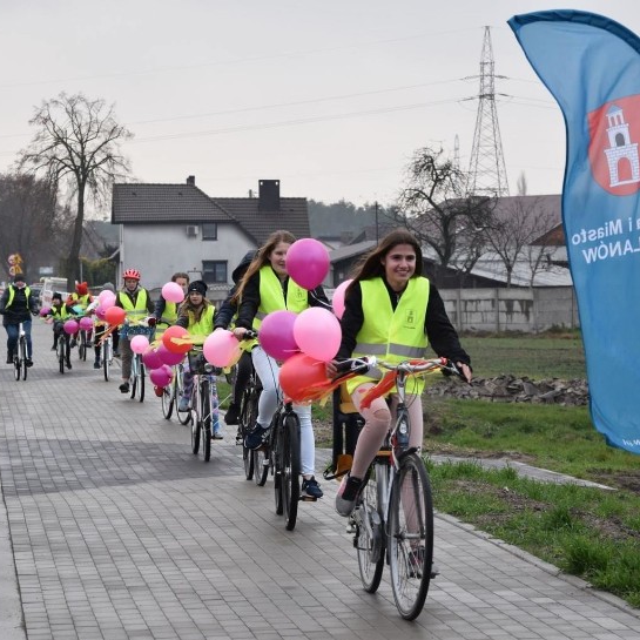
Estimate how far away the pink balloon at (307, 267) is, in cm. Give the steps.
Edge pixels: (308, 238), (308, 290)
True size ≈ 32.1 cm
Size in pixels = 290 - 238 = 52 px
Focal length ≈ 1410 px
Distance = focal length × true size / size in pixels = 1410 × 32.1 / 52 = 870.4 cm
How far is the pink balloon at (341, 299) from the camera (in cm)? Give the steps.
Edge pixels: (348, 279), (338, 318)
True size ≈ 23.3 cm
Size in pixels = √((348 - 338)² + (318 - 279)²) = 40 px
Distance = focal length × true size / size in pixels = 1410 × 23.3 / 40 = 821.3 cm
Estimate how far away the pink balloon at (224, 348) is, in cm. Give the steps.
Edge pixels: (221, 329), (221, 368)
True size ≈ 26.5 cm
Size in pixels = 368 - 329 = 39 px
Distance = focal length × true size / size in pixels = 1410 × 26.5 / 39 = 958.1 cm
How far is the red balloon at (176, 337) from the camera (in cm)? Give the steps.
Edge pixels: (161, 342), (192, 342)
True size ≈ 28.3 cm
Size in pixels = 192 - 161 = 31 px
Distance = focal length × true size / size in pixels = 1410 × 28.3 / 31 = 1287.2 cm
